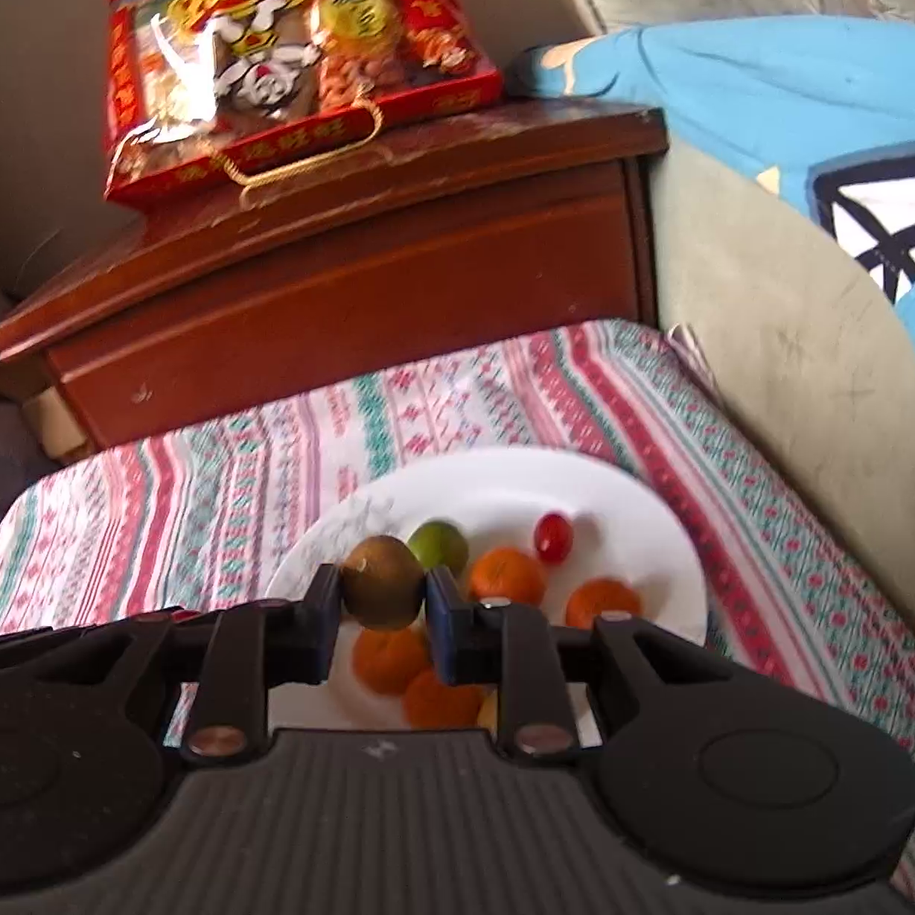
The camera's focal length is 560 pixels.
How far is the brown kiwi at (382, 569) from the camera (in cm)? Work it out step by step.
True size ≈ 2.4 cm
Opposite edges: (382, 535), (382, 629)
Size in the image = 629 − 535 = 94 px
Depth = focal length × true size / size in the image = 560 × 2.4 / 94 = 14.3 cm
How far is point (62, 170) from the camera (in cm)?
62.0
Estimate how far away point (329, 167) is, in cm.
35.0
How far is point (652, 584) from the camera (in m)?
0.215
